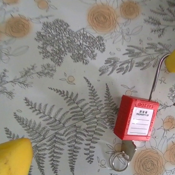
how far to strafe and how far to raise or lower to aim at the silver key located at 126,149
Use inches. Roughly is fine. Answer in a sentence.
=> Slide 1 in right and 3 in down.
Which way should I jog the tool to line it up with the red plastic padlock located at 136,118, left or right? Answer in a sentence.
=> I'd say right.
